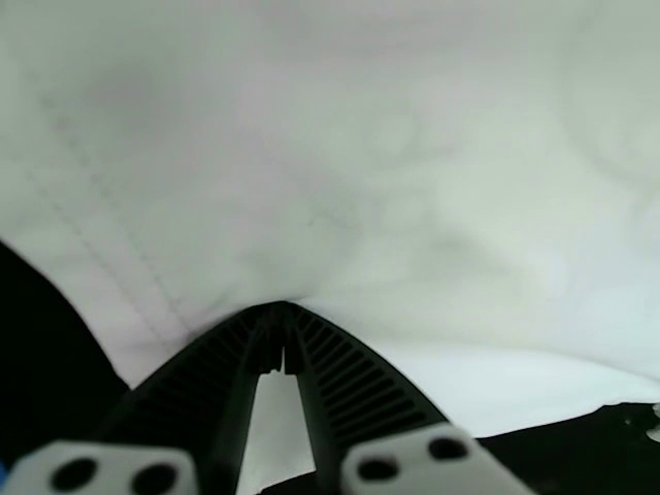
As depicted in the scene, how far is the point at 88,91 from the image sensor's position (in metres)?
0.10

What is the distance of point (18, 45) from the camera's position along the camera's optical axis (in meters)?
0.09

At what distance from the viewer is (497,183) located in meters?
0.12

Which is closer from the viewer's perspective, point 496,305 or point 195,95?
point 195,95

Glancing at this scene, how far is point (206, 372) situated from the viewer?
0.09 m

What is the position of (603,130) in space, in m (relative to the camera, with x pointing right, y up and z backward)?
(0.071, 0.028, -0.118)

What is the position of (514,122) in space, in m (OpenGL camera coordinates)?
(0.046, 0.028, -0.112)

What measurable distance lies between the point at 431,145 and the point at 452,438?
0.07 m

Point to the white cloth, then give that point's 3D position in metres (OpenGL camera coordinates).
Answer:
(361, 155), at (0.010, 0.020, -0.110)

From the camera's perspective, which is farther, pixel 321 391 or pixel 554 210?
pixel 554 210

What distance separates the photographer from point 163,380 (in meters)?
0.09

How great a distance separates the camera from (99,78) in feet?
0.32

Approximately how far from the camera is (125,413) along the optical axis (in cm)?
8.4

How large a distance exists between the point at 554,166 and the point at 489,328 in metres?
0.05

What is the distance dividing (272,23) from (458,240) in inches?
2.82

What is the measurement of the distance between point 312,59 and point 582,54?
6.4cm

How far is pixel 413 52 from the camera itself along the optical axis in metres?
0.10
